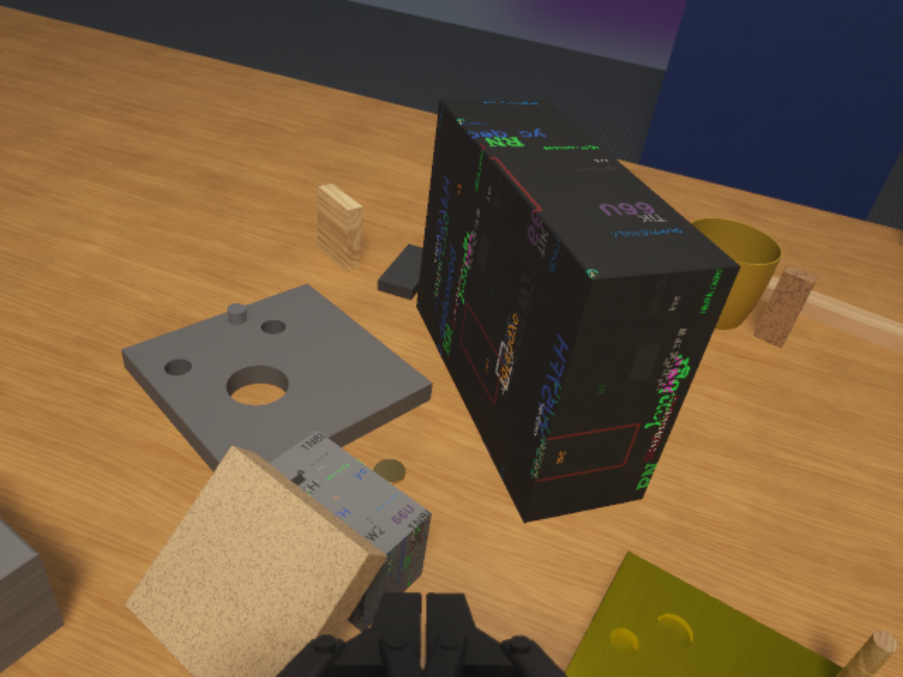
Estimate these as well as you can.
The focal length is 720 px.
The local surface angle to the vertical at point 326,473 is 90°.
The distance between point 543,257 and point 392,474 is 154mm.
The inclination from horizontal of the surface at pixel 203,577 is 41°.
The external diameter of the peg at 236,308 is 12mm.
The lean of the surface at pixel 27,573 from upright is 0°.
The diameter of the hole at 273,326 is 16mm.
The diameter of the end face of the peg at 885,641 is 10mm.
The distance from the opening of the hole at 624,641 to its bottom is 7mm.
